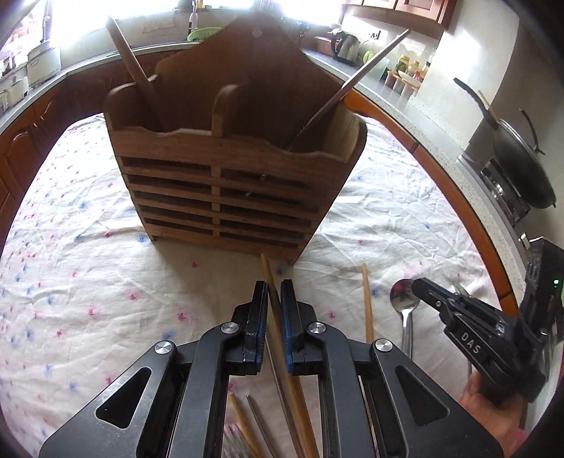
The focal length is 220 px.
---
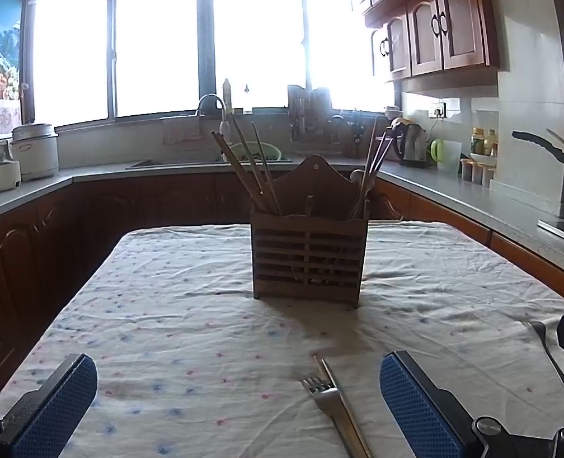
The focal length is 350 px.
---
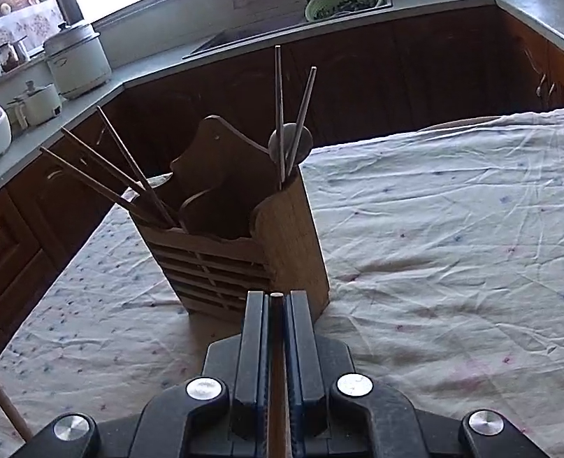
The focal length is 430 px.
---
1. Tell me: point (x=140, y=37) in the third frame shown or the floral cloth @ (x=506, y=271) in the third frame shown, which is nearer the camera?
floral cloth @ (x=506, y=271) in the third frame shown
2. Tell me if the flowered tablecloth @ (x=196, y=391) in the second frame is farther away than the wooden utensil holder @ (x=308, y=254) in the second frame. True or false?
False
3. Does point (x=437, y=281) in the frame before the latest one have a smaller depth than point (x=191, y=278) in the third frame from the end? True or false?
False
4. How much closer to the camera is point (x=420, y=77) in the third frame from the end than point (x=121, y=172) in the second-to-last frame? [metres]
0.774
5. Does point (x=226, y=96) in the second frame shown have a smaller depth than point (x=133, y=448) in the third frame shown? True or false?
False
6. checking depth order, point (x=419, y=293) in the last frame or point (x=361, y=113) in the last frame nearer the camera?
point (x=419, y=293) in the last frame
